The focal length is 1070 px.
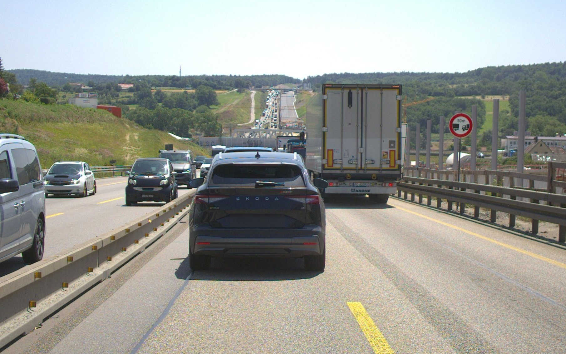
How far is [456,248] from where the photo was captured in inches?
737

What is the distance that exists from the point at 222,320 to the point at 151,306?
1284mm

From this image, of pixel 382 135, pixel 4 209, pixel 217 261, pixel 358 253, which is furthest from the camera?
pixel 382 135

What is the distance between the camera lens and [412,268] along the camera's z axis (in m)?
15.1

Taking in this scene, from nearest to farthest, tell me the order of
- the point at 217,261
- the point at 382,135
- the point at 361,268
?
the point at 217,261 → the point at 361,268 → the point at 382,135

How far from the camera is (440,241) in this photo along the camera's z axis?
20.2 metres

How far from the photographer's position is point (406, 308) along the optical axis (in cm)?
1102

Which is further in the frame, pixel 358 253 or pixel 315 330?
pixel 358 253

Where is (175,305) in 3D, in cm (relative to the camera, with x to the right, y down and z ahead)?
(-110, 131, 1104)

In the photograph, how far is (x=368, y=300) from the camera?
38.0 ft

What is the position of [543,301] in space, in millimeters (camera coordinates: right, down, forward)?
(2841, 1348, 11673)

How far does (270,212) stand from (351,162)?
21.6m

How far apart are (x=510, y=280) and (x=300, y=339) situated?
5400mm

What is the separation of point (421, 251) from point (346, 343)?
30.6 feet

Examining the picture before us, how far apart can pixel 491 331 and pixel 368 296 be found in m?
2.47

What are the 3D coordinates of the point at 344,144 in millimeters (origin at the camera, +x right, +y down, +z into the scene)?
(1985, -1032, 34545)

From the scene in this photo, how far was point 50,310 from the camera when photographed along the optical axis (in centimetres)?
974

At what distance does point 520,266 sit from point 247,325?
685 cm

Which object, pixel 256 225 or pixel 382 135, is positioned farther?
pixel 382 135

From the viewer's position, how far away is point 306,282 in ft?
43.3

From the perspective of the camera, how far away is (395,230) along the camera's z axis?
2291cm

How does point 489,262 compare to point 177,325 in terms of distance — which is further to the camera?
point 489,262

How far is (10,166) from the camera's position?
46.3ft
